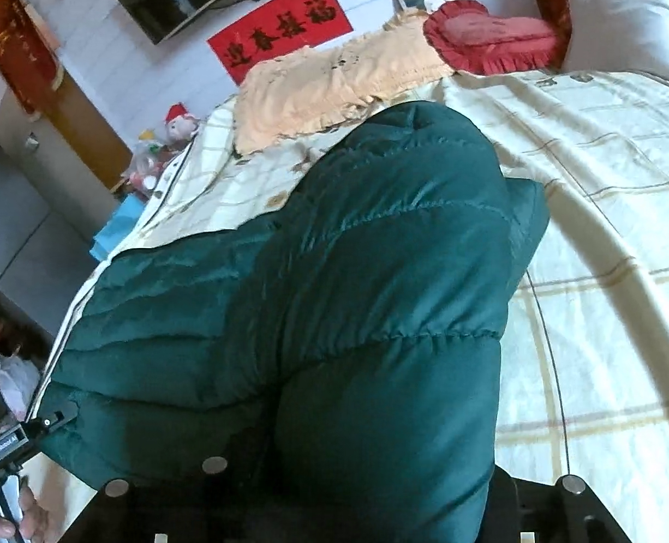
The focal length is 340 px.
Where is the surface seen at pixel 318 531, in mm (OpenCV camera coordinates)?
(-4, 59, 60)

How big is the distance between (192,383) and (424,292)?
0.396ft

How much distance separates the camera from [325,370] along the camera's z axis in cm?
8.8

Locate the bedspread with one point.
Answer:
[633, 321]

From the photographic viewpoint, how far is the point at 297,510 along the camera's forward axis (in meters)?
0.065

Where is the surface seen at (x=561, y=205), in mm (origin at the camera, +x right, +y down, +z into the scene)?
(177, -58, 220)

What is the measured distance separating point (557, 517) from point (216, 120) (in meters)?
1.182

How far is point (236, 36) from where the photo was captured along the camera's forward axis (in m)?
0.978

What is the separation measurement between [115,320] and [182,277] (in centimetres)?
6.5

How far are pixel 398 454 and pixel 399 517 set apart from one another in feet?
0.047

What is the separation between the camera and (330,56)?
0.863 metres

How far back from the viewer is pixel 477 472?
6.1cm

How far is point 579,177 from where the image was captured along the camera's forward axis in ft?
0.778

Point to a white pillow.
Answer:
[629,31]

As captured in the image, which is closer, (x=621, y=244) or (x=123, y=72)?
(x=621, y=244)

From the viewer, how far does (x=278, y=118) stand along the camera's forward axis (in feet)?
2.914

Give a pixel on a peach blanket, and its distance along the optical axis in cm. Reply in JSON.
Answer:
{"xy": [334, 86], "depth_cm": 81.3}

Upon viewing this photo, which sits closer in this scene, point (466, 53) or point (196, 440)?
point (196, 440)

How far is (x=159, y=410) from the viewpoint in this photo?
143 mm

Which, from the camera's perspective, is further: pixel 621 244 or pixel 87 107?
pixel 87 107

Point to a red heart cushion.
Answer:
(491,37)
